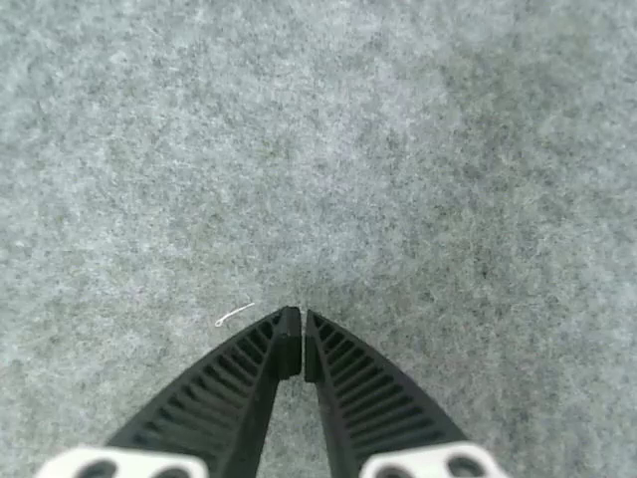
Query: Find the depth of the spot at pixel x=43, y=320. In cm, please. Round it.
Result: 13 centimetres
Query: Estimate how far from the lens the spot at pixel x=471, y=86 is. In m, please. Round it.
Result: 0.14 metres
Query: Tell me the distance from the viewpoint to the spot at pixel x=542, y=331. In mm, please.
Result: 139 millimetres
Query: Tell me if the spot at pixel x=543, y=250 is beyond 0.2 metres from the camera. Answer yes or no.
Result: no
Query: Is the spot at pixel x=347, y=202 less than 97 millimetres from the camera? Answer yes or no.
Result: no
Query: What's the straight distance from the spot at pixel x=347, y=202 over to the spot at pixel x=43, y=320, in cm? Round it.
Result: 10 centimetres
